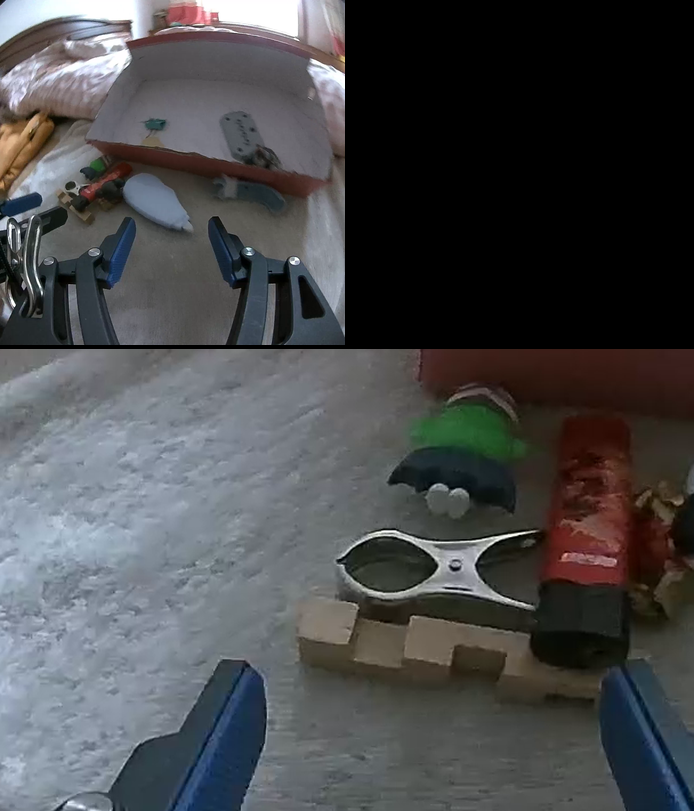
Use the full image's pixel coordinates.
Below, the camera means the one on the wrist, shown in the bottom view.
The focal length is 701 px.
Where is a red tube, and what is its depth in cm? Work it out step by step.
Position in the image: (586, 543)
Endpoints: (546, 536), (630, 549)
Apparent size = √((630 - 546)² + (549 - 536)²) = 85 px
Real size ≈ 2.0 cm
Depth = focal length · real size / apparent size = 701 · 2.0 / 85 = 16.5 cm
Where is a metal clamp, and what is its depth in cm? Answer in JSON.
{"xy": [432, 565], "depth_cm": 15.8}
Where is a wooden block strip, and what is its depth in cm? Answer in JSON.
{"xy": [437, 646], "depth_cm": 14.4}
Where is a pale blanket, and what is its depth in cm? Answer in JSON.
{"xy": [141, 458], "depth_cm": 18.4}
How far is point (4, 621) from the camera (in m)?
0.147
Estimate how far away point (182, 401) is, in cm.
19.9
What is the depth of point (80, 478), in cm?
17.7
